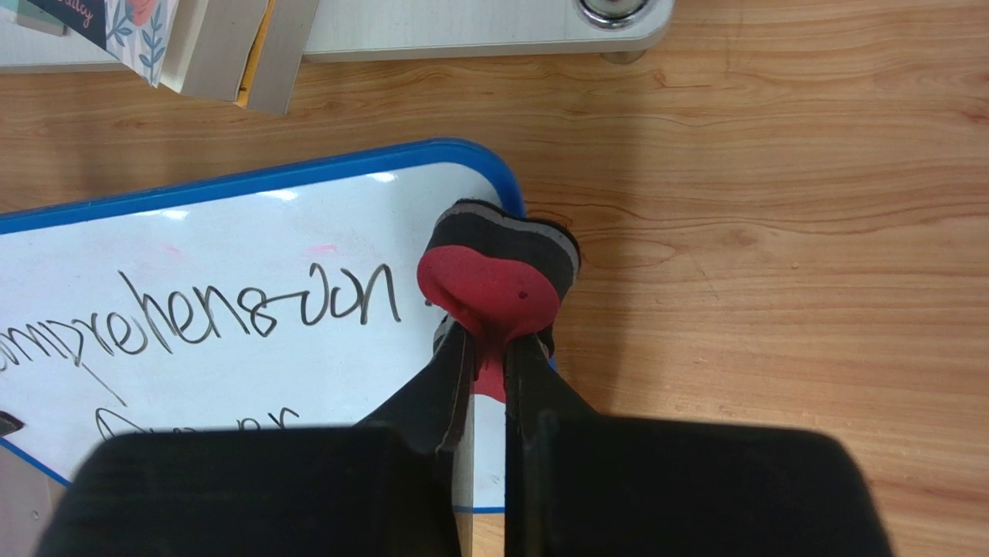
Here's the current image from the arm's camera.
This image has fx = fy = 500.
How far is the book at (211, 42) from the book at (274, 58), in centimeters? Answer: ~2.7 cm
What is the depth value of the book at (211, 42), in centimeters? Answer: ~17.4 cm
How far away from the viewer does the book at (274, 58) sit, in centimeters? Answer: ~19.8 cm
